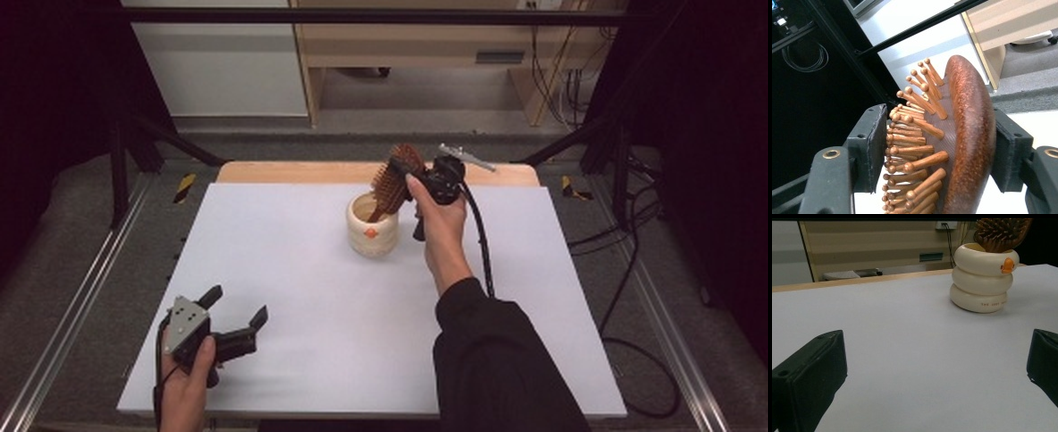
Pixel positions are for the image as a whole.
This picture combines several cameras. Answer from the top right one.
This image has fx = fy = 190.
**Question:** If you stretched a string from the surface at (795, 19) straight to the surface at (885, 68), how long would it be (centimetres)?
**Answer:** 62.4 centimetres

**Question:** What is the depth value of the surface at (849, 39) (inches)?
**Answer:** 51.3 inches

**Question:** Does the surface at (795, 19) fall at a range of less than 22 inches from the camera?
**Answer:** No

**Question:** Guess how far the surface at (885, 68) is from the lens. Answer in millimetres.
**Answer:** 1324 millimetres

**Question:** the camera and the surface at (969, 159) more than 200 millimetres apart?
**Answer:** No

